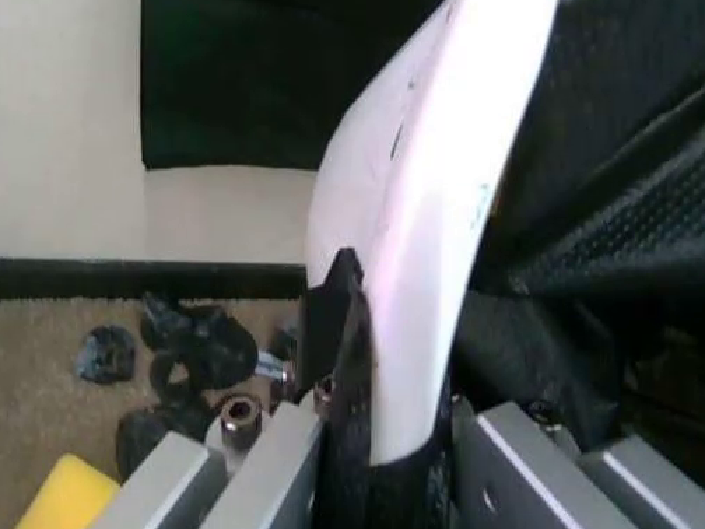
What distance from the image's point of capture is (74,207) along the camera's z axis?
0.41m

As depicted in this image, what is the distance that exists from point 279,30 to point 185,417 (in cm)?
33.2

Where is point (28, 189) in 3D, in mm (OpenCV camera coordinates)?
(-289, -50, 381)

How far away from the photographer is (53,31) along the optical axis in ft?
0.99

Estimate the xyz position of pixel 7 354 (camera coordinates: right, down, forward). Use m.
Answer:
(-0.361, 0.071, 0.444)

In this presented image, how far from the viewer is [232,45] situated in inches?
12.89

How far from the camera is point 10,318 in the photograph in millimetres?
460

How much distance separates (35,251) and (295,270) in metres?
0.29

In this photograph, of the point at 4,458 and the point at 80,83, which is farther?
the point at 4,458

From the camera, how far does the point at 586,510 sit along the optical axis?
6.8 cm

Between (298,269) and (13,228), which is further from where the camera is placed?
(298,269)

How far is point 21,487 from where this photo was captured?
15.73 inches

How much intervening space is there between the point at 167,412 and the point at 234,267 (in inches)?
5.91

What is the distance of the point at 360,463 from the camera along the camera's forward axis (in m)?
0.08

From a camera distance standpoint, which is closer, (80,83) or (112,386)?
(80,83)

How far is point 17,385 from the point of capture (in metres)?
0.43

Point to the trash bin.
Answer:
(434,205)

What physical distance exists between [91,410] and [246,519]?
18.81 inches
